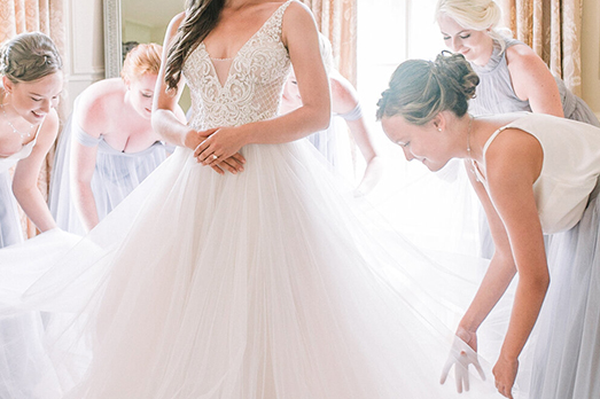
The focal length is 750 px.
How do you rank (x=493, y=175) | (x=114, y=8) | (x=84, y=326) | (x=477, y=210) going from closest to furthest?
1. (x=493, y=175)
2. (x=84, y=326)
3. (x=477, y=210)
4. (x=114, y=8)

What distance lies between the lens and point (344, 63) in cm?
401

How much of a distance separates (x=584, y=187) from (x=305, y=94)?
727 mm

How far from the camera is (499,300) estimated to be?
6.92 feet

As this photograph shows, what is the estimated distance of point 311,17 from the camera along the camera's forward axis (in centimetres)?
202

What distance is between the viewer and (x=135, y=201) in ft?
7.19

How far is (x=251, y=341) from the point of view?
183cm

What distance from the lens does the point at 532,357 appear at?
2.03 meters

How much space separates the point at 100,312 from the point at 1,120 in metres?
0.96

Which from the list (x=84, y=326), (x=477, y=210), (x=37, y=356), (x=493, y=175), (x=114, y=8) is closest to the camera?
(x=493, y=175)

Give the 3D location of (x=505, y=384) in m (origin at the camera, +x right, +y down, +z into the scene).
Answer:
(0.45, 0.41, 1.71)

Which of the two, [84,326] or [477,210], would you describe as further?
[477,210]

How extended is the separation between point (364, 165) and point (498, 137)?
219 centimetres

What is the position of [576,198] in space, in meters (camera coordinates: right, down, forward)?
(0.63, 0.00, 1.77)

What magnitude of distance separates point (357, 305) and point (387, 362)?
16 centimetres

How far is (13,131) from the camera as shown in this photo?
2.62 meters

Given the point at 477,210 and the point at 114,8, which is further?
the point at 114,8

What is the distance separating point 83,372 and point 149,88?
42.2 inches

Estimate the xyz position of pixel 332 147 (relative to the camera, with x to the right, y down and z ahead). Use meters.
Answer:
(0.13, -0.22, 3.17)

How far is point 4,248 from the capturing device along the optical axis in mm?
2679

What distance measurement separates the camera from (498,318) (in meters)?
2.14

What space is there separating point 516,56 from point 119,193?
5.38ft

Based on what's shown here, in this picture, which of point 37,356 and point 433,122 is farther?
point 37,356
